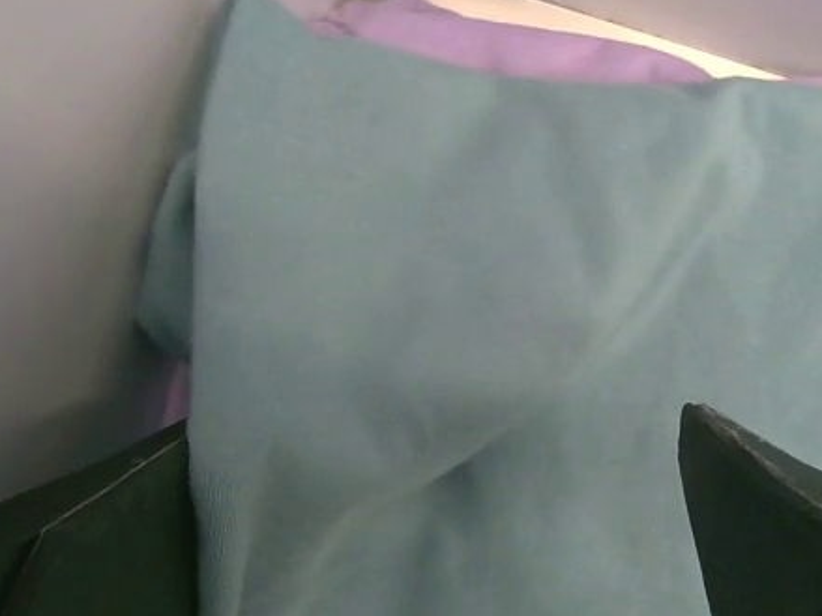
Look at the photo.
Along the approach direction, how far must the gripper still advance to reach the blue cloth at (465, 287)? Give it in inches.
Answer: 1.2
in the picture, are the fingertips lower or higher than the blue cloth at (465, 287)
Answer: lower
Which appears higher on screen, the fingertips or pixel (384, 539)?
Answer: the fingertips
